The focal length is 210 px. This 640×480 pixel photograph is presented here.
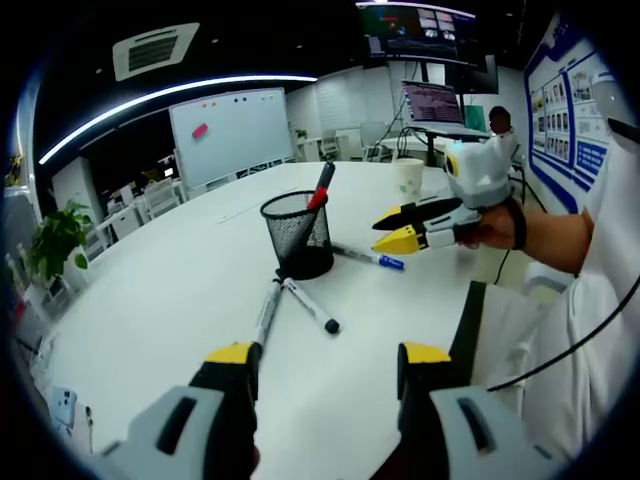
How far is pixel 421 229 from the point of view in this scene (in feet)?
0.714

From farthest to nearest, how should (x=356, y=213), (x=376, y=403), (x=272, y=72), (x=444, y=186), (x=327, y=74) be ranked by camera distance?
(x=327, y=74) > (x=272, y=72) > (x=444, y=186) > (x=356, y=213) > (x=376, y=403)

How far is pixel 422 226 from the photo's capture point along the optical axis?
221mm

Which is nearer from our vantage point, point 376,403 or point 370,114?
point 376,403

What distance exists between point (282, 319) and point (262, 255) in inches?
6.11

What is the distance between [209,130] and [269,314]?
1.354m

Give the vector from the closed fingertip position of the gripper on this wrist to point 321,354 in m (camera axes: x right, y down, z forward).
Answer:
(-0.003, 0.055, 0.056)

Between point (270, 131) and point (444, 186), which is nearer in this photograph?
point (444, 186)

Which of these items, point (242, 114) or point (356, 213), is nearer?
point (356, 213)

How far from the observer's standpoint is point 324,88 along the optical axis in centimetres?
464.5

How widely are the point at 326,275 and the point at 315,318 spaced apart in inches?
2.93

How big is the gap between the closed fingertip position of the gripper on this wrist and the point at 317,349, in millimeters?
81

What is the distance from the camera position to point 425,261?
0.900 feet

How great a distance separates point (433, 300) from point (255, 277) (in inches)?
9.65

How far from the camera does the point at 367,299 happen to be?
235 millimetres

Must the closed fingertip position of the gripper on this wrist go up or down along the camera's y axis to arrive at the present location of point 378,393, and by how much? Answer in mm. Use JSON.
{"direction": "down", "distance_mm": 73}

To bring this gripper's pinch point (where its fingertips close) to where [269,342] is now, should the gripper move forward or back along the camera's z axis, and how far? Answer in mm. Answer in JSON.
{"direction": "forward", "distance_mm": 74}

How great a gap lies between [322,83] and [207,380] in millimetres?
6374

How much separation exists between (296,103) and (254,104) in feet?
17.368

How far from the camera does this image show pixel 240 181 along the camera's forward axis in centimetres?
105.0

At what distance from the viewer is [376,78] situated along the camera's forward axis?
3742mm

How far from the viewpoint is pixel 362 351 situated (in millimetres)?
178

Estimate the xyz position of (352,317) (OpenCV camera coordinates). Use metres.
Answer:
(0.026, 0.079, 0.215)

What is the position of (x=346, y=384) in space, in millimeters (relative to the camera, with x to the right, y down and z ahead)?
(16, 120, 150)

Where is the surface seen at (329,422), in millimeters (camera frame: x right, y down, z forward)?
(1, 140, 121)

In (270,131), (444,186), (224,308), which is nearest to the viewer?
(224,308)

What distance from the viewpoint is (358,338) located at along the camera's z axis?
0.627 ft
